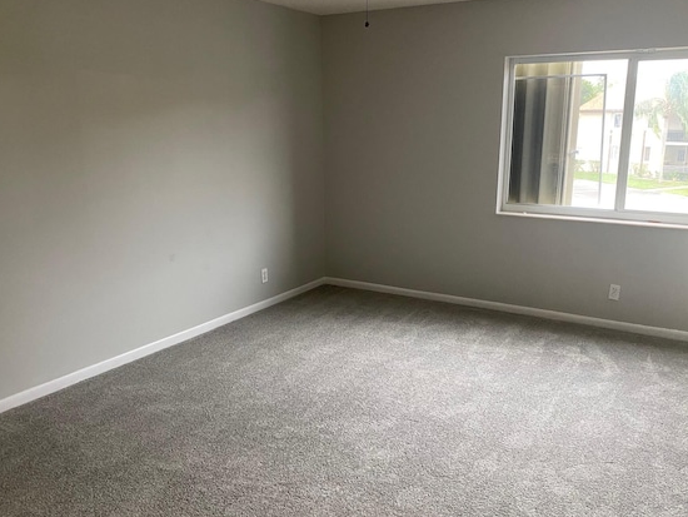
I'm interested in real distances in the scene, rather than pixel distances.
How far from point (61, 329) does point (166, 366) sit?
0.65 m

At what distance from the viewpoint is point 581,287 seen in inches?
167

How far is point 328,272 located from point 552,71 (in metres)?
2.63

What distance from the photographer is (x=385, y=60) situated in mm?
4730

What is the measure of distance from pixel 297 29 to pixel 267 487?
12.2 ft

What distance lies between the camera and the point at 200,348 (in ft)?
12.7

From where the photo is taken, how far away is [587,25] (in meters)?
3.89

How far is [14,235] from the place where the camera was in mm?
3001

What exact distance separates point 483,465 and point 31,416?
2.31 m

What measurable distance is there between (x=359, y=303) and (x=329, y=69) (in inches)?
82.0

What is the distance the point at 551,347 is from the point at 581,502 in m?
1.69

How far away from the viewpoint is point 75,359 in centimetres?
338

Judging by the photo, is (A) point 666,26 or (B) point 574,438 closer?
(B) point 574,438

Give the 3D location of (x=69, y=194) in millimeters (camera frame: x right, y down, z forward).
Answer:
(-1532, -356, 3227)

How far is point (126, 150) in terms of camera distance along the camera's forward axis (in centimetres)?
351

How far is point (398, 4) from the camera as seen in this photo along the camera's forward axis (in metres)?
4.41

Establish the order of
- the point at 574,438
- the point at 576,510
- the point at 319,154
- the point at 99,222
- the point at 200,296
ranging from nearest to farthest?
the point at 576,510 → the point at 574,438 → the point at 99,222 → the point at 200,296 → the point at 319,154

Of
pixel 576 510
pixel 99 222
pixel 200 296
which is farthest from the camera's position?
pixel 200 296

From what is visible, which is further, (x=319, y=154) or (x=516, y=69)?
(x=319, y=154)

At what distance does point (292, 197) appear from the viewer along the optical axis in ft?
16.2

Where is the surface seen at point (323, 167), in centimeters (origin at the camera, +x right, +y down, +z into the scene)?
(-19, -84, 526)

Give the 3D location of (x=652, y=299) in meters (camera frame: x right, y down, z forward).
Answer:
(2.20, 0.30, 3.98)
